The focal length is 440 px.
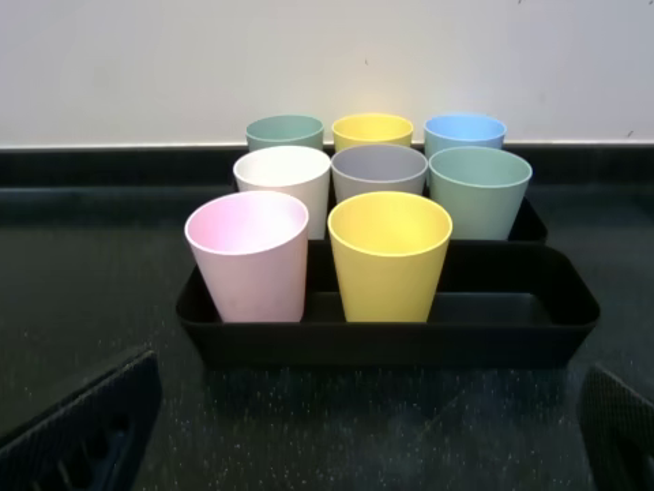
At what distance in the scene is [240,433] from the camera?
248 millimetres

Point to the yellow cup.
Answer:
(388,253)

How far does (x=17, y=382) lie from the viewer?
28.8cm

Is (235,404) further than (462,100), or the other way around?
(462,100)

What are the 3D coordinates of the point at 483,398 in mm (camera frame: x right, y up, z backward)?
(93, -91, -257)

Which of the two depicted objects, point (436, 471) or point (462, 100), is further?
point (462, 100)

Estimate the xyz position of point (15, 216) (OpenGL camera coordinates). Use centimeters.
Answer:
(-33.0, 3.1, -48.1)

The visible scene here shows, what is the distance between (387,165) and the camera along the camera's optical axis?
369 mm

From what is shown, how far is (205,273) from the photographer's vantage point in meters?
0.258

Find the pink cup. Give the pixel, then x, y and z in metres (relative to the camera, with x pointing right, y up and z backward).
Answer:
[250,255], at (-0.041, -0.006, -0.239)

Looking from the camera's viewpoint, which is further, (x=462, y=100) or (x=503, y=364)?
(x=462, y=100)

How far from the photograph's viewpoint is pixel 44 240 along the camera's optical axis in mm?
435

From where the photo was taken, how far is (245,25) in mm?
432

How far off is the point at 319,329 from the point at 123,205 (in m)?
0.326

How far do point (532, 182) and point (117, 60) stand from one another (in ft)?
1.489

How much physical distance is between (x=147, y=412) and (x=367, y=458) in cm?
16.7

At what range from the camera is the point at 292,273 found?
0.267 m

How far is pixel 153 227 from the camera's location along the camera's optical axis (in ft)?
1.466

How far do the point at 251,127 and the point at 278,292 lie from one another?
213 millimetres
